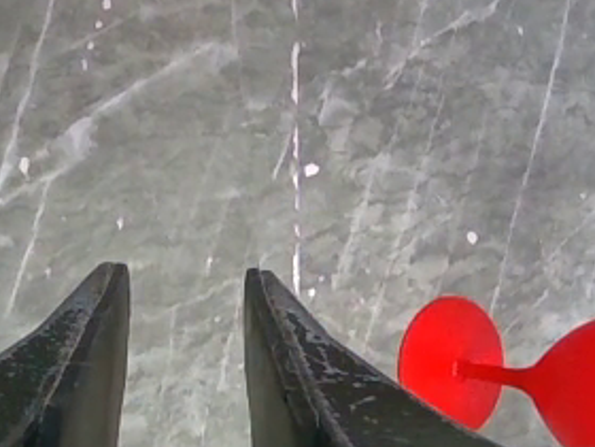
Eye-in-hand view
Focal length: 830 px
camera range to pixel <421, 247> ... 0.454 meters
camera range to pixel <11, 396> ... 0.090 meters
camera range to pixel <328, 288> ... 0.419 meters
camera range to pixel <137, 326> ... 0.360 meters
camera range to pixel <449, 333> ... 0.460 meters
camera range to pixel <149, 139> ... 0.367 meters
